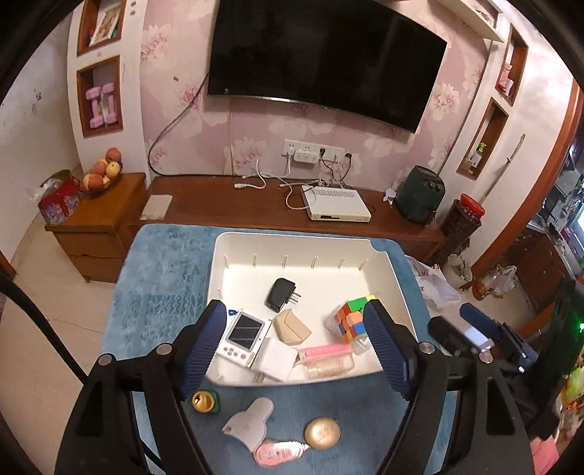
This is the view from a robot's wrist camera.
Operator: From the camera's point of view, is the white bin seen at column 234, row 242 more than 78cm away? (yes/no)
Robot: no
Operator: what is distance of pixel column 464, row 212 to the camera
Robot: 107.0cm
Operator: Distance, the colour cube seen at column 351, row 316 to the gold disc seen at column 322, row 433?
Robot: 18.5cm
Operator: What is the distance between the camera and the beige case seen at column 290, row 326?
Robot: 33.9cm
